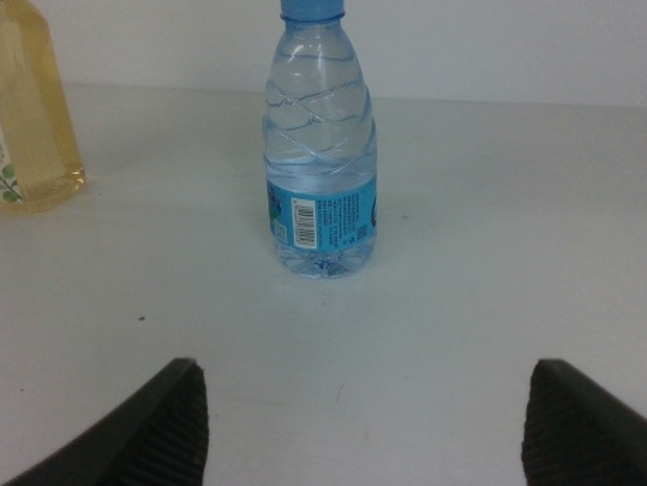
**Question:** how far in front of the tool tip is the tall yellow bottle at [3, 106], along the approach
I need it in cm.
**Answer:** 31.6

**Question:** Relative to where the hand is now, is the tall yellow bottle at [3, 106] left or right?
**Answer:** left

